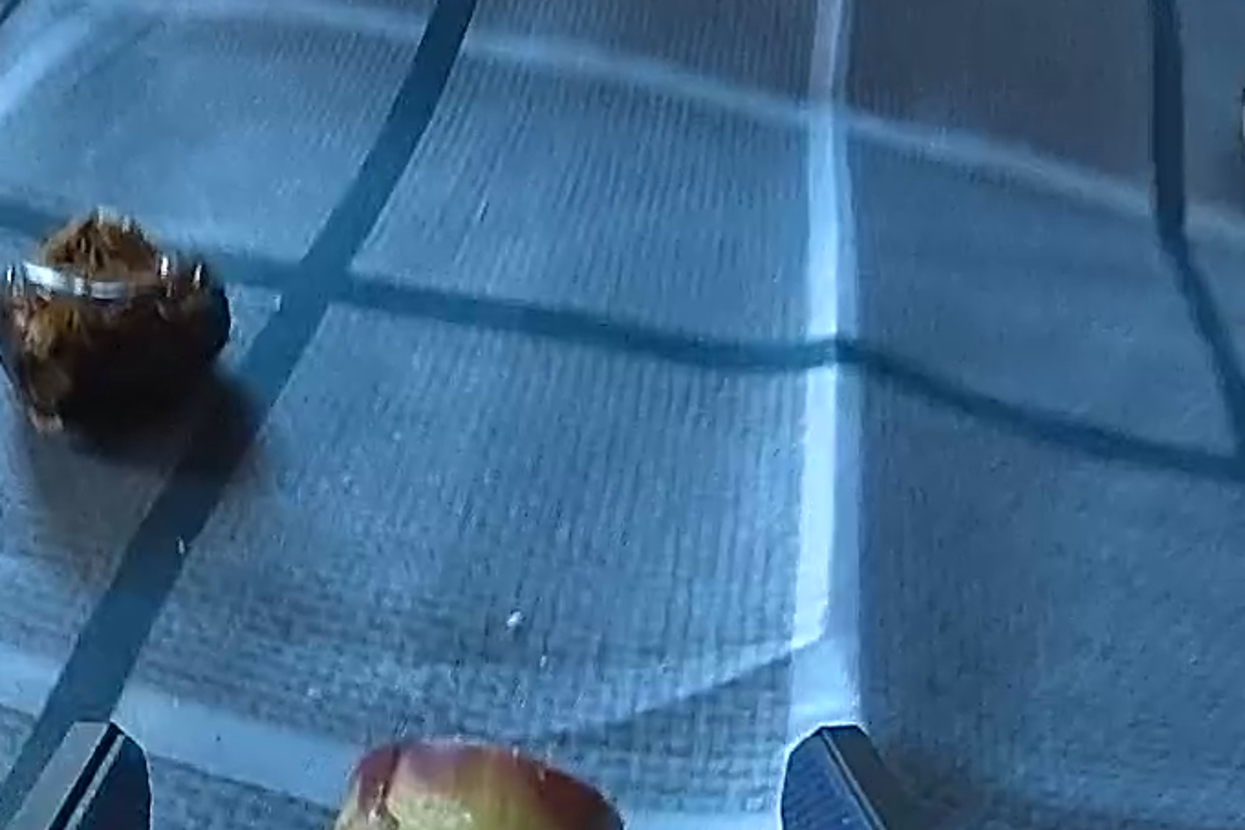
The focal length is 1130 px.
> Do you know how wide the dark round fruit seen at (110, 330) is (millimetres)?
About 41 millimetres.
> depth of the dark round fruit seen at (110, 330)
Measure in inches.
About 7.2 inches.
